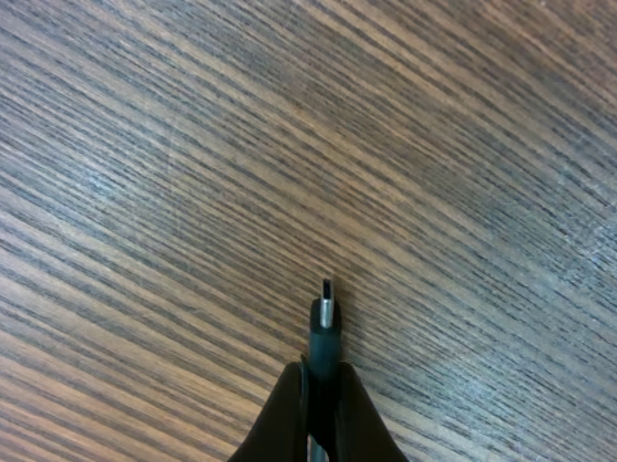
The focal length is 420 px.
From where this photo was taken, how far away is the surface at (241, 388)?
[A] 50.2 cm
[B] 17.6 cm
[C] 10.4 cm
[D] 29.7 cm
C
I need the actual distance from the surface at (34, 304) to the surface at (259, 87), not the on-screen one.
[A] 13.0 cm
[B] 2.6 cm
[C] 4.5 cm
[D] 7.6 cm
D
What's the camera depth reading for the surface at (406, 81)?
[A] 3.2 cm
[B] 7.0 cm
B
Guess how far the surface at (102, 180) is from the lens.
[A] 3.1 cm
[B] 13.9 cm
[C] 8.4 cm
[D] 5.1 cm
C
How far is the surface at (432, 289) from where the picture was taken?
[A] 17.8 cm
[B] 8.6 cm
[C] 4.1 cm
B
